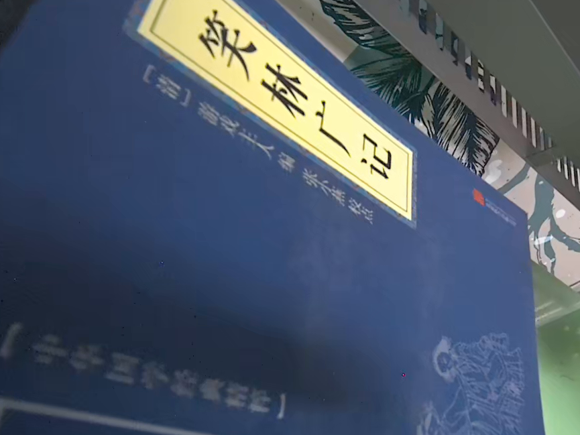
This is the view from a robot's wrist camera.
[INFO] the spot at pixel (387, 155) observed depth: 159 mm
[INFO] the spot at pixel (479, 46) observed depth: 212 mm
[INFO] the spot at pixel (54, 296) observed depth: 90 mm
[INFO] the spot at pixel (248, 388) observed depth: 99 mm
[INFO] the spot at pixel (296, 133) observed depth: 138 mm
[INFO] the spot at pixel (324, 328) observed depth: 116 mm
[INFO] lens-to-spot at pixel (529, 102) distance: 238 mm
